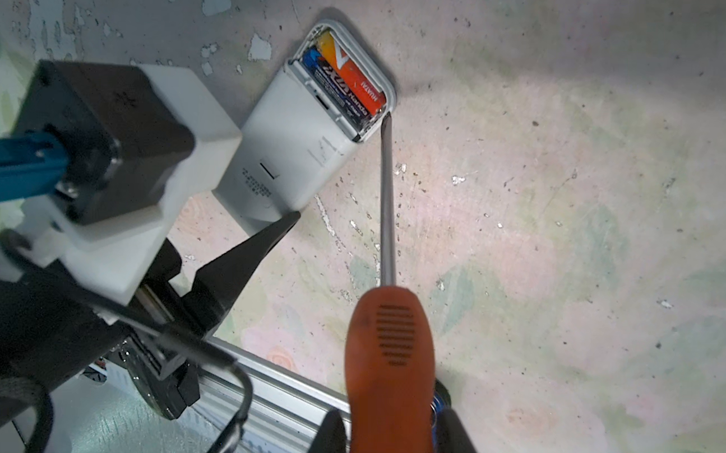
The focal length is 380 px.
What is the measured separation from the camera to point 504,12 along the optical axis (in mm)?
157

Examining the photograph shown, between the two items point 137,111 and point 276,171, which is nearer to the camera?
point 137,111

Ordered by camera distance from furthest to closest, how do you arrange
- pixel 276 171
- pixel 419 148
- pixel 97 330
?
1. pixel 276 171
2. pixel 419 148
3. pixel 97 330

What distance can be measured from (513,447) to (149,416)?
400 mm

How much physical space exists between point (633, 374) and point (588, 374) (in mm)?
21

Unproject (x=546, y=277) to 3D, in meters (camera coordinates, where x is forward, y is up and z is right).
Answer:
(0.195, -0.025, 0.097)

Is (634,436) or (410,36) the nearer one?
(410,36)

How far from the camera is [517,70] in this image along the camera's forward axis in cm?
16.3

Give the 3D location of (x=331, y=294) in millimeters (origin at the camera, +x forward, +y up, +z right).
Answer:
(265, -44, -21)

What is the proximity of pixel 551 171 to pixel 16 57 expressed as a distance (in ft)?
1.277

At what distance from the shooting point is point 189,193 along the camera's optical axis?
13.3 centimetres

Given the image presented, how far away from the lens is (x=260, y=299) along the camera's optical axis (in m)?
0.297

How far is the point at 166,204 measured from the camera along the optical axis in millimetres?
129

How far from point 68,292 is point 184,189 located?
56mm

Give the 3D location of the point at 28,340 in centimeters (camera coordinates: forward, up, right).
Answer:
(13.9, -3.6, -11.4)

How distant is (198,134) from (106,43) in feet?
0.670

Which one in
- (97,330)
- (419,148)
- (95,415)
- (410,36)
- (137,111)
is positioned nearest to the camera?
(137,111)

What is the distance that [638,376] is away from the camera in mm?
195

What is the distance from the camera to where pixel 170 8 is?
0.748 feet

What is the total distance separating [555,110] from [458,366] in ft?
0.515

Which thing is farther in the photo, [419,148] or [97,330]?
[419,148]

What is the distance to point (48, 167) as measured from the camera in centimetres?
9.8

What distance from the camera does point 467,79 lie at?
0.569ft
